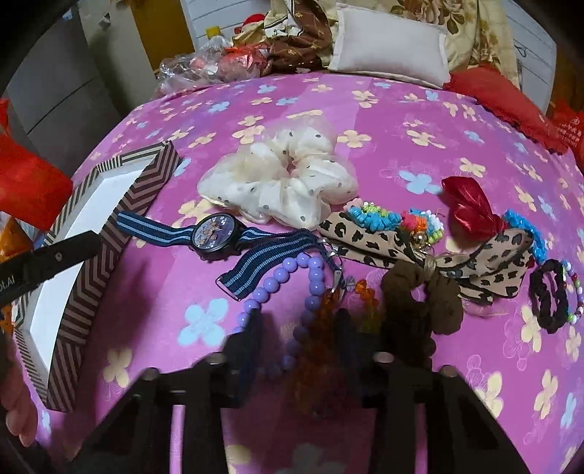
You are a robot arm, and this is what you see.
[request] Estimate the real-world distance between the surface at (292, 325) and the surface at (225, 147). Tell me briefly.
[reply] Estimated: 9.0 inches.
[request] Depth-wise, which is further back, the surface at (299, 371) or the surface at (179, 233)? Tell me briefly.
[reply] I think the surface at (179, 233).
[request] From the camera, how far is the surface at (236, 226)? Tell me briefly.
[reply] Estimated at 6.3 inches.
[request] Estimate the camera's range to the surface at (292, 325). Tell me briefly.
[reply] Depth: 5.1 inches.
[request] how far apart the surface at (299, 371) and the surface at (236, 226)
Tell me briefly.
[reply] Just about 4.2 inches.
[request] Am I right that the surface at (225, 147) is closer to the camera than the surface at (214, 230), or not?
[reply] No
[request] depth of the surface at (188, 225)
Tell me briefly.
[reply] About 7.2 inches.
[request] How far is the surface at (179, 233) from the surface at (214, 230)? Tell me briefly.
[reply] Somewhere around 1.5 inches.
